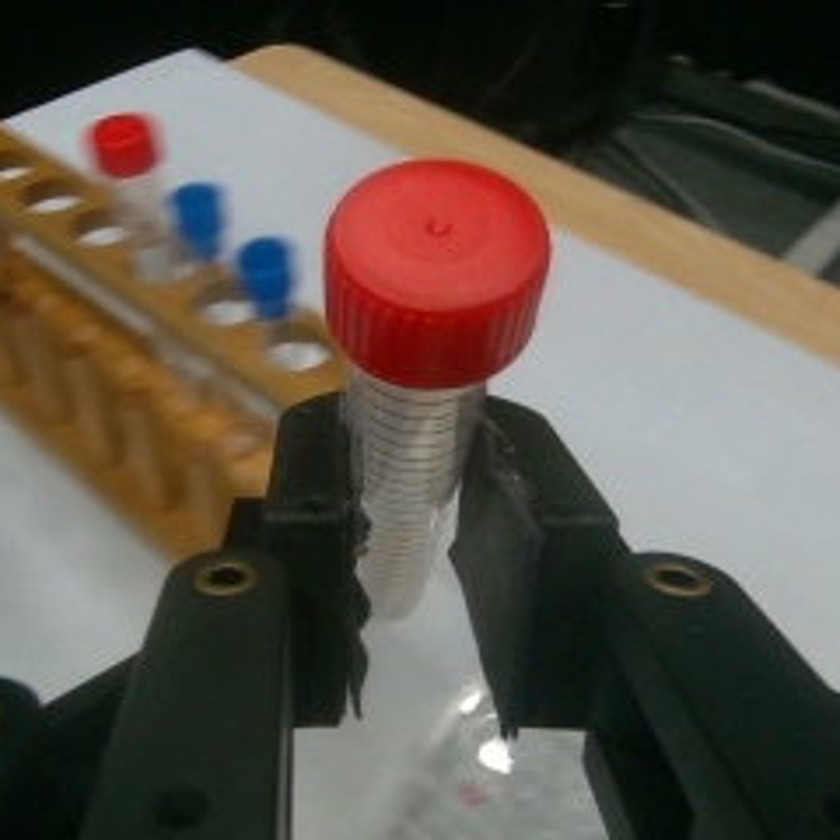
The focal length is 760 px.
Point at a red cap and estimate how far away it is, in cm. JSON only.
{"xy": [439, 232], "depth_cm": 5.7}
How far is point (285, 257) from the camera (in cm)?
20.1
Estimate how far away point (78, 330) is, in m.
0.336
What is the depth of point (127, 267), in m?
0.255
